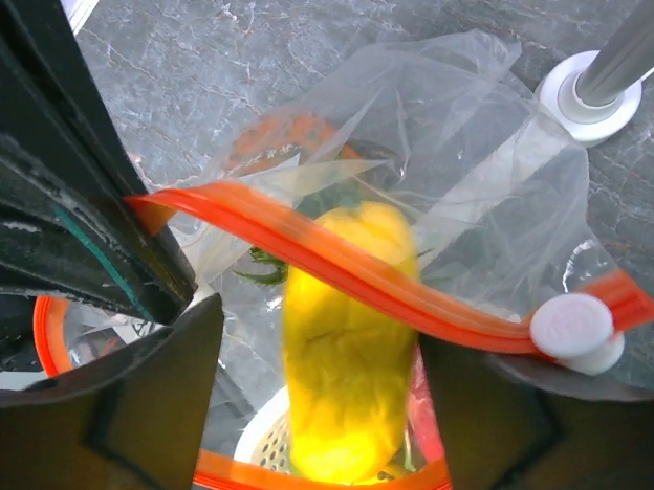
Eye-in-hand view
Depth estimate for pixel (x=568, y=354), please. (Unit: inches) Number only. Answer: 3.0
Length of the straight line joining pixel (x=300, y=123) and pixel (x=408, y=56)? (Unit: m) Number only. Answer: 0.100
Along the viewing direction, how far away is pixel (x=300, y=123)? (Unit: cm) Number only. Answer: 34.6
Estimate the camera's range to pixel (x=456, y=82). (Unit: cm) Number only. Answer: 30.6
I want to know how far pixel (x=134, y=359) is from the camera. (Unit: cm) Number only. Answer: 8.8
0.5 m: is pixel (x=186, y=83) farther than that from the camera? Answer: No.
